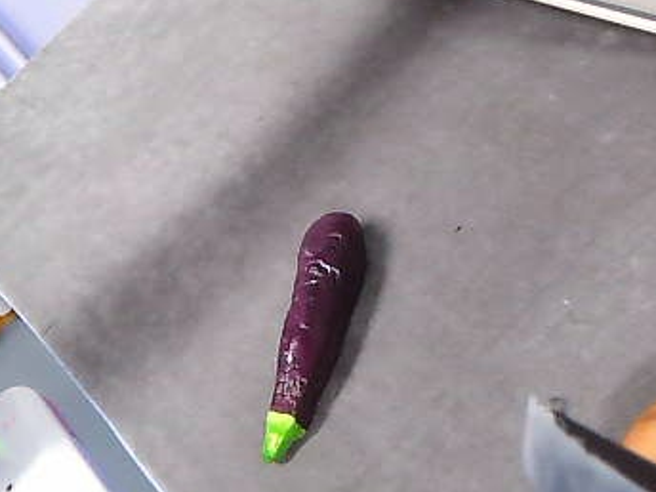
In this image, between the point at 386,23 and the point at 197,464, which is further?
the point at 386,23

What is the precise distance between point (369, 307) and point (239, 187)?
0.171m

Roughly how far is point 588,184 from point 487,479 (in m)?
0.198

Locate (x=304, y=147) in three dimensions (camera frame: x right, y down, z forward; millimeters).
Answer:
(-19, -77, 673)

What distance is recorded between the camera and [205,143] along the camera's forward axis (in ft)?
2.375

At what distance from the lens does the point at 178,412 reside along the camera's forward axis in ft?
1.897

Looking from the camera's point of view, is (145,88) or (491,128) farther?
(145,88)

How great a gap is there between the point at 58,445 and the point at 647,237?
41.4 centimetres

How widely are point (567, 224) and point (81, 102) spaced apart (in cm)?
50.1

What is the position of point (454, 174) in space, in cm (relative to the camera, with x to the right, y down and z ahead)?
(8.6, -4.9, 60.1)

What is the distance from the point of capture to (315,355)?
532 millimetres

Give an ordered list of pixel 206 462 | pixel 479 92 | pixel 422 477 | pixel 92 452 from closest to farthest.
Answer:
pixel 422 477
pixel 206 462
pixel 92 452
pixel 479 92

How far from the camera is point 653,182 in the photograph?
537 mm

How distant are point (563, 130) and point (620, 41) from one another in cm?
7.9

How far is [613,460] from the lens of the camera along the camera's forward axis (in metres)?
0.116

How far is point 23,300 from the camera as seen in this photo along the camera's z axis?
0.704m

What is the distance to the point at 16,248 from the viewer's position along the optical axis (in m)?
0.746

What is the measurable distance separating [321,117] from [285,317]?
18.1cm

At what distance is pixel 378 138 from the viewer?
2.125 ft

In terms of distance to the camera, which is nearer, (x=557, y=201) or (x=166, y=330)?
(x=557, y=201)

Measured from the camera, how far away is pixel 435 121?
634mm

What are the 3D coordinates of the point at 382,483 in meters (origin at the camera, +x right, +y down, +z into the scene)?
(0.031, 0.136, 0.496)

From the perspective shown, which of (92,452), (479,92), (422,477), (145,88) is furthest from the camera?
(145,88)
